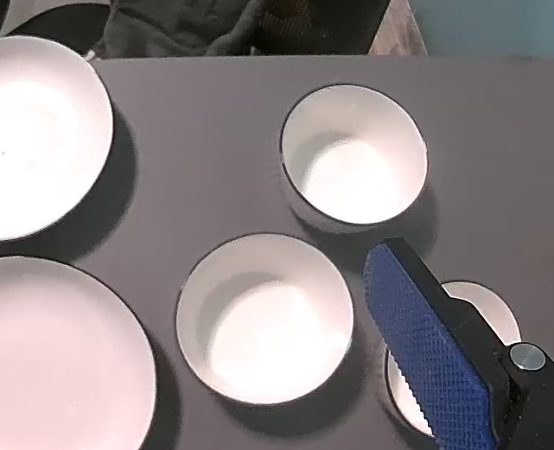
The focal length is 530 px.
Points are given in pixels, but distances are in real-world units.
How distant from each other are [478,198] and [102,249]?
0.958 feet

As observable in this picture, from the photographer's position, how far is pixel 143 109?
15.07 inches

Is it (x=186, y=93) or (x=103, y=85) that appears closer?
(x=103, y=85)

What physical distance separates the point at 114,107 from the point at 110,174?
0.055m

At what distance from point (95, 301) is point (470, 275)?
0.272 metres

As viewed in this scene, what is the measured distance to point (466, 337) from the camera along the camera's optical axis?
86 millimetres

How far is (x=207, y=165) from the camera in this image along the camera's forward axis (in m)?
0.380

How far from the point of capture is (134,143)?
0.374m

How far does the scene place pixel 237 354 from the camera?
13.42 inches

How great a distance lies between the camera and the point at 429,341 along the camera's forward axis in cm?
9.2

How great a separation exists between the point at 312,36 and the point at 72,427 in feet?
1.436

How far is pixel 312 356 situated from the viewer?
1.099 ft

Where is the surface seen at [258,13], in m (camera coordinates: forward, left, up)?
(0.528, 0.015, 0.220)

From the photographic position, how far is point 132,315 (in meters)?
0.318

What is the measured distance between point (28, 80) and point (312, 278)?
0.817 ft

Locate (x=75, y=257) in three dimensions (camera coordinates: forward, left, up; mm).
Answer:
(341, 133, -25)

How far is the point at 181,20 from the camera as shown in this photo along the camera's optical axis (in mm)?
572

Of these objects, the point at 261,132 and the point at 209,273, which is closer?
the point at 209,273

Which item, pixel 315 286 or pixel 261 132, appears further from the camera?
pixel 261 132

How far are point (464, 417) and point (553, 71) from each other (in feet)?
1.656

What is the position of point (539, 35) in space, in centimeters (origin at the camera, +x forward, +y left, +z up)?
(53.5, -31.3, 19.1)
